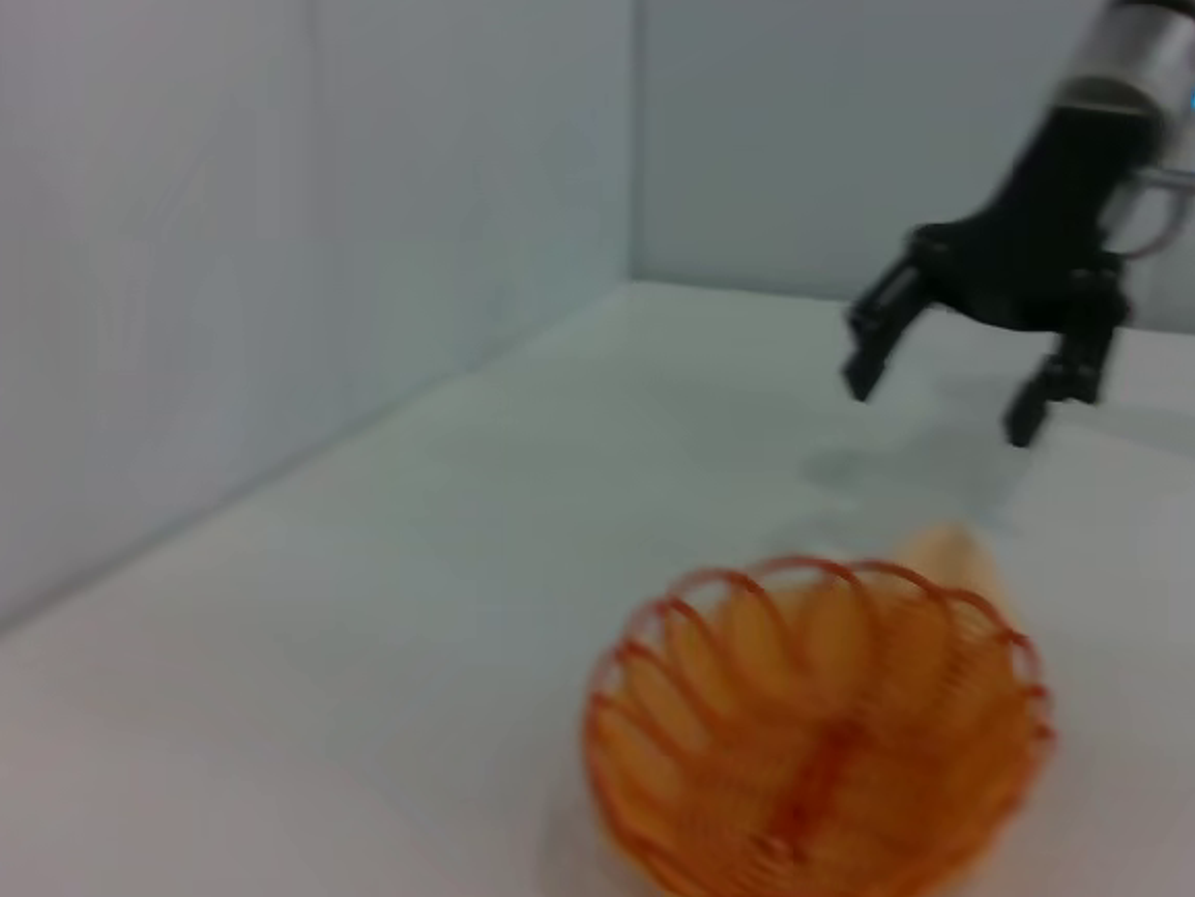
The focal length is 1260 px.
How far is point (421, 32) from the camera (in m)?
0.67
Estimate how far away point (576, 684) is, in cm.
47.1
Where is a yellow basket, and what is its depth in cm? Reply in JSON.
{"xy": [814, 732], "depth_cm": 42.5}
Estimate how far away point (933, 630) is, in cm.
44.2
